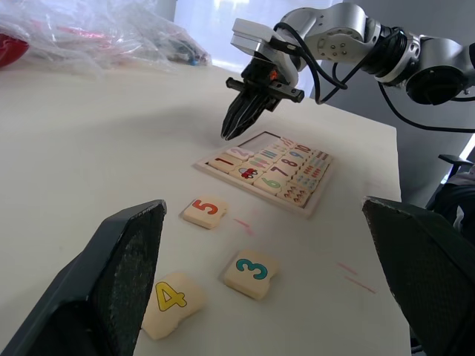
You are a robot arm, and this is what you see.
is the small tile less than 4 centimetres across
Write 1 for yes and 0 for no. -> 1
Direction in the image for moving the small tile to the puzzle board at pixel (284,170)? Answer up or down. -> up
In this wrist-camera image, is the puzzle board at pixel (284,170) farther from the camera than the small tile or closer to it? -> farther
